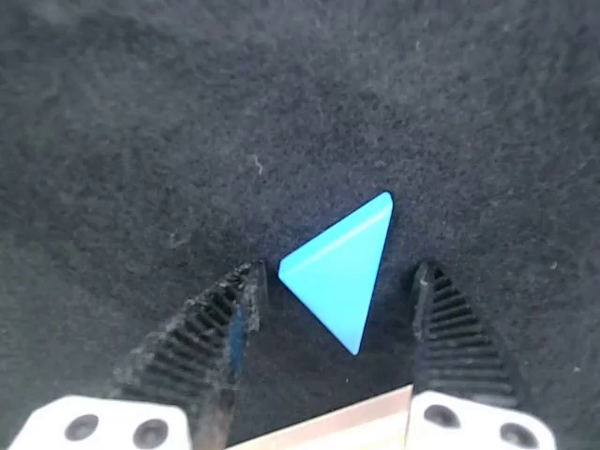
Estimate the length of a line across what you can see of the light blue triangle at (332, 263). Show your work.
Real span ~ 2.6 cm
Edges: (289, 254), (376, 274)
Span in pixels = sqrt((376 - 289)**2 + (274 - 254)**2) = 89 px
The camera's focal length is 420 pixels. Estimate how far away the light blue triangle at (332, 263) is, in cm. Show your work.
Distance = focal length * real span / span in pixels = 420 * 2.6 / 89 = 12.3 cm
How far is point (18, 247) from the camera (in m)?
0.126
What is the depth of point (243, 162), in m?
0.113
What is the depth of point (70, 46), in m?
0.101
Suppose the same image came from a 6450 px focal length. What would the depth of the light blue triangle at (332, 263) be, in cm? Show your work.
Distance = focal length * real span / span in pixels = 6450 * 2.6 / 89 = 188.4 cm
